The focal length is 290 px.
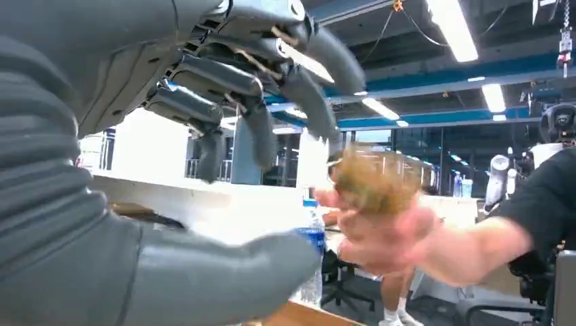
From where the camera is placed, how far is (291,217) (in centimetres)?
55.1

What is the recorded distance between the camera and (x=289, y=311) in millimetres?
281
